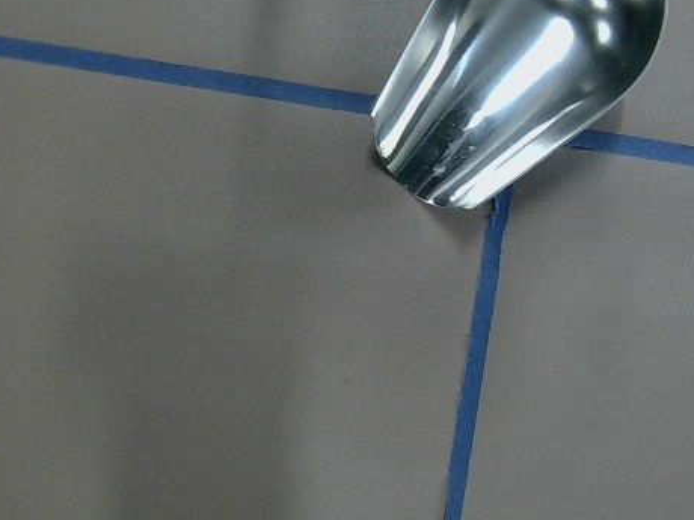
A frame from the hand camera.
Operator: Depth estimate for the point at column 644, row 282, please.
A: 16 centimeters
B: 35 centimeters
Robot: B
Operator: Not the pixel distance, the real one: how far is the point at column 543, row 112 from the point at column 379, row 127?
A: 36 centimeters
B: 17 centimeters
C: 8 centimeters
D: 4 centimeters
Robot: C
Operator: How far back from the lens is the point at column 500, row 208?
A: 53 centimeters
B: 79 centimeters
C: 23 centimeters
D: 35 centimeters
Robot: D
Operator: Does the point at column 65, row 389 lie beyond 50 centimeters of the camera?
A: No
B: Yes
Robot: A
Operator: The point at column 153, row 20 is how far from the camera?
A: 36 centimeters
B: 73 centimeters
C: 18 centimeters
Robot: A
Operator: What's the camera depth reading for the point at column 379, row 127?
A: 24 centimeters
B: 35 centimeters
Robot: B
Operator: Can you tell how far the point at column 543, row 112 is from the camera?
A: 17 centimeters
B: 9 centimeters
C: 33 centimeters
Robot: C
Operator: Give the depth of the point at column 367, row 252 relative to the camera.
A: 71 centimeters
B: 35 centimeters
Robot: B
